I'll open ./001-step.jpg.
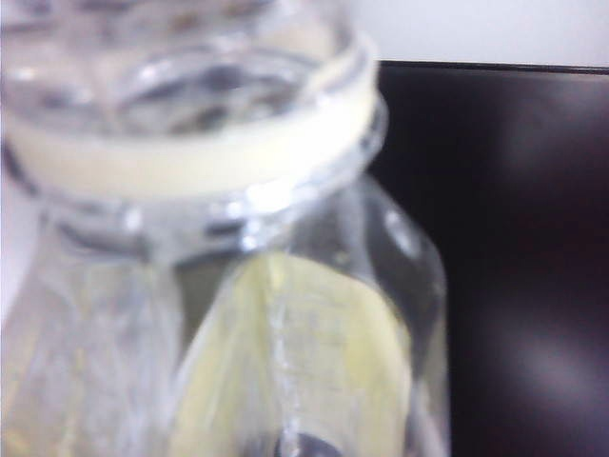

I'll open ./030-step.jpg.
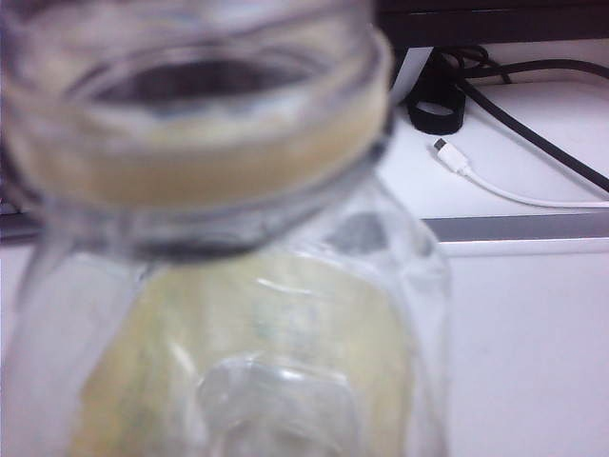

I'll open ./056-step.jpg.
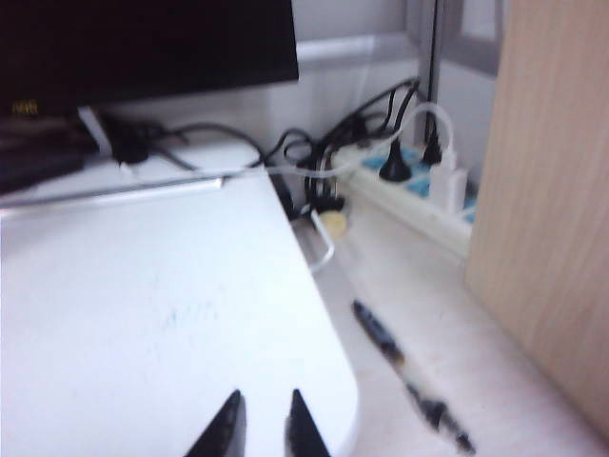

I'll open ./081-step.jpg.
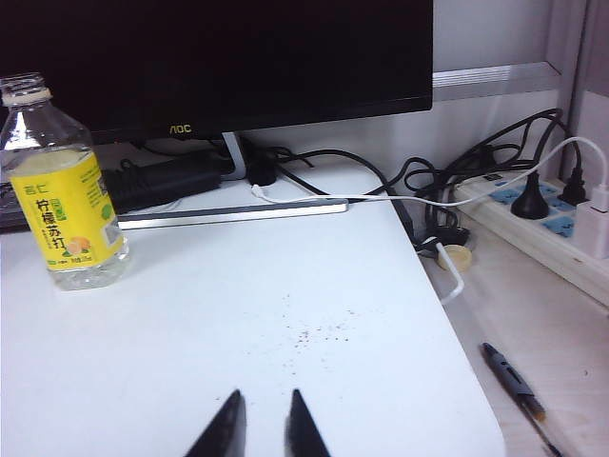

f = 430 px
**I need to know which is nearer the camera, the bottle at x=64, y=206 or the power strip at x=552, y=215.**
The bottle

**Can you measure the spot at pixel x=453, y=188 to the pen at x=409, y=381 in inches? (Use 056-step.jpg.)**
Approx. 7.4 in

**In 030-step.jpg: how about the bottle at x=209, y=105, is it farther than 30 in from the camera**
No

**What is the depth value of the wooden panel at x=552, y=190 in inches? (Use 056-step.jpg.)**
Approx. 9.9 in

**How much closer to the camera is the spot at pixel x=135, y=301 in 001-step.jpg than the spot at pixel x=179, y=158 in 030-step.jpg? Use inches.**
1.9 in

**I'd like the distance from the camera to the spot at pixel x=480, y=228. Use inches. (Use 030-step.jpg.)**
Approx. 8.3 in

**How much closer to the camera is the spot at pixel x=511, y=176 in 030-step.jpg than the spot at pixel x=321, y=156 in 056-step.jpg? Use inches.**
12.8 in

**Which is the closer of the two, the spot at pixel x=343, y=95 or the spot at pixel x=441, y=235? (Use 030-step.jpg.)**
The spot at pixel x=441, y=235

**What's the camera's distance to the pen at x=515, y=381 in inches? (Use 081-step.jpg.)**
Approx. 11.7 in

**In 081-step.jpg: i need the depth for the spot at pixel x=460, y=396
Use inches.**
Approx. 9.1 in

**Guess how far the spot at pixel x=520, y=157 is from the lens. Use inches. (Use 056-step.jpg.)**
Approx. 10.7 in

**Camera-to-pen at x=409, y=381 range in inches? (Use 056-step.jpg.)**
Approx. 11.5 in

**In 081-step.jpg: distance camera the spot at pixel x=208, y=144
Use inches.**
Approx. 21.9 in

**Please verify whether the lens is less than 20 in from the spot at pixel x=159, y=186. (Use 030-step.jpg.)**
Yes

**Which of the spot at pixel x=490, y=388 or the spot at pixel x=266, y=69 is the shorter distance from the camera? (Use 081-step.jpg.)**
The spot at pixel x=490, y=388

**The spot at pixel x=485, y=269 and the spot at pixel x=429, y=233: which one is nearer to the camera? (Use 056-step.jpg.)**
The spot at pixel x=485, y=269

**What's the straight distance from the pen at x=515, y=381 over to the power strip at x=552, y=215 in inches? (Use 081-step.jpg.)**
Approx. 8.5 in

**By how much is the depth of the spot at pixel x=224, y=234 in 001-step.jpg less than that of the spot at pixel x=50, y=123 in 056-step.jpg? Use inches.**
10.2 in

